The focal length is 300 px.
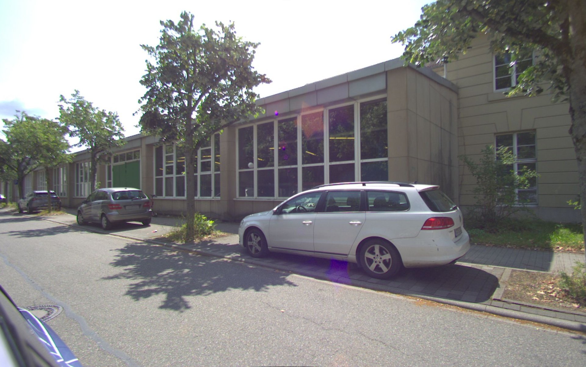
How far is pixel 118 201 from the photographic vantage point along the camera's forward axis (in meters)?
11.9

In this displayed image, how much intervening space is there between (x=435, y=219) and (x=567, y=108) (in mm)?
10171

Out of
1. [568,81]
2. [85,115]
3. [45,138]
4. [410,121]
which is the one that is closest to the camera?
[568,81]

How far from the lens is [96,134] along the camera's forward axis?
15.9 meters

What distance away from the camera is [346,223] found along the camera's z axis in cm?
501

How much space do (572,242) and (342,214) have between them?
510 cm

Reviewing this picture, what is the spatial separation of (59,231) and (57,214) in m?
10.5

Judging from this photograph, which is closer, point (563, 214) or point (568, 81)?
point (568, 81)

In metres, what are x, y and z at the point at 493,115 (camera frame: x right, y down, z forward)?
(7.98, -2.52, 11.86)

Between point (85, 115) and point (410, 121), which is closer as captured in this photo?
point (410, 121)

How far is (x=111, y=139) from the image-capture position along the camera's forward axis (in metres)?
15.5

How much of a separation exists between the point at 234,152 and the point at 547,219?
11.5 metres

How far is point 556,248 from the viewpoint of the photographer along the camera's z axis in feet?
20.4

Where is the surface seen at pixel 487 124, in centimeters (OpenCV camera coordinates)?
(784, -222, 1198)

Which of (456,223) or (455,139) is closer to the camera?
(456,223)

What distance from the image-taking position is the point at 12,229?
12.4 m

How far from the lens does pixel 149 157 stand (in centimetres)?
1813

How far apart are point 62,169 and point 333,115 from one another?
29089 mm

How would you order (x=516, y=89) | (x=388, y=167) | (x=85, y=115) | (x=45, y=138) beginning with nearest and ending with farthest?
1. (x=516, y=89)
2. (x=388, y=167)
3. (x=85, y=115)
4. (x=45, y=138)

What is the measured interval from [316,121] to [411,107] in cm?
1084

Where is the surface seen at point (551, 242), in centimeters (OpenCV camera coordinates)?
(551, 123, 639)

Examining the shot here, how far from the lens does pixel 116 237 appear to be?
969cm

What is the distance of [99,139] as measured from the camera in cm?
1469
